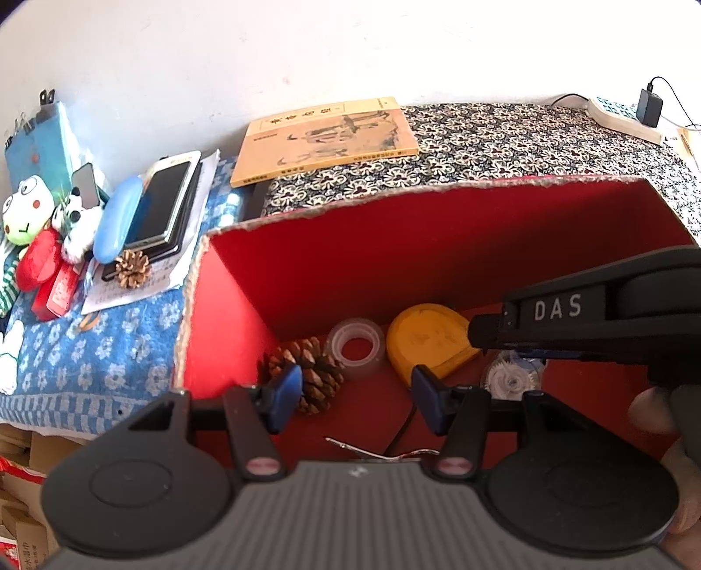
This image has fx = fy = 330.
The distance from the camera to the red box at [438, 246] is 0.186 m.
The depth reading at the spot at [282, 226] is 0.158 m.
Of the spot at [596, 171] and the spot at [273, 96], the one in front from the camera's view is the spot at [596, 171].
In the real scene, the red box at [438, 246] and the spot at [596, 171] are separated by 0.344 m, point to point.
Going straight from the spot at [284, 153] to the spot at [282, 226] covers 0.295 m.
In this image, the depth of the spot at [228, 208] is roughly 0.385 m.
